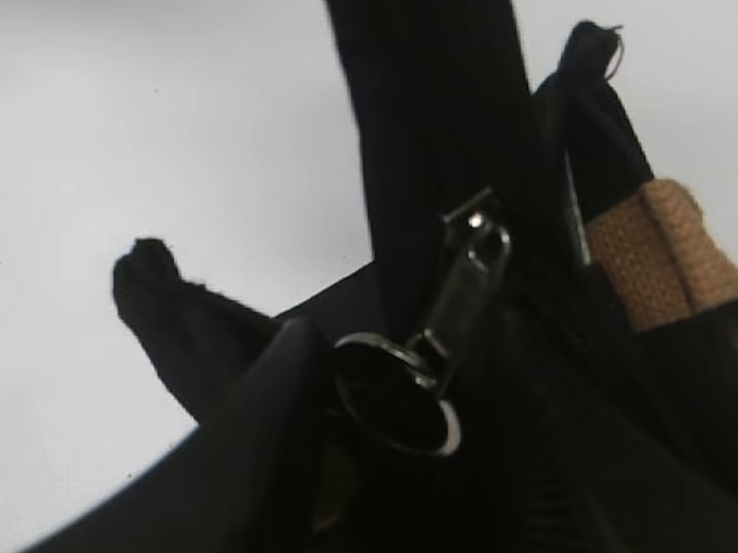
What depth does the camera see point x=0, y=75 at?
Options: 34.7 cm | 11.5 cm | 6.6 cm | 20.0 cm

34.7 cm

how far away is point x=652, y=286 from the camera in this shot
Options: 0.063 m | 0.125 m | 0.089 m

0.125 m

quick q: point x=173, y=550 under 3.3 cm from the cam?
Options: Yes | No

No

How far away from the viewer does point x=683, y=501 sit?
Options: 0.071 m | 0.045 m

0.071 m

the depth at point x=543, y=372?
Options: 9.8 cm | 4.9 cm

9.8 cm

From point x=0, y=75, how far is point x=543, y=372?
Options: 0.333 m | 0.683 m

0.333 m

